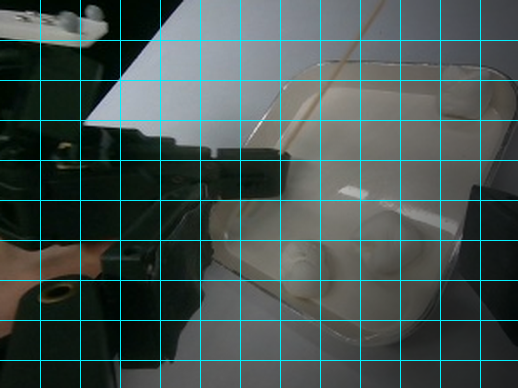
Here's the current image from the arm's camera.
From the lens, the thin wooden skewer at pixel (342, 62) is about 24.1 cm away.
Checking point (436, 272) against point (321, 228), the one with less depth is point (436, 272).
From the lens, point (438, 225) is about 16.8 cm away.
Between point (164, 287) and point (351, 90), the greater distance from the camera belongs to point (351, 90).
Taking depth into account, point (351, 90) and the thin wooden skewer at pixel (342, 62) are 1.9 cm apart.
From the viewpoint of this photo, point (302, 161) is 24.0 cm away.
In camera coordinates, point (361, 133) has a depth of 22.4 cm.
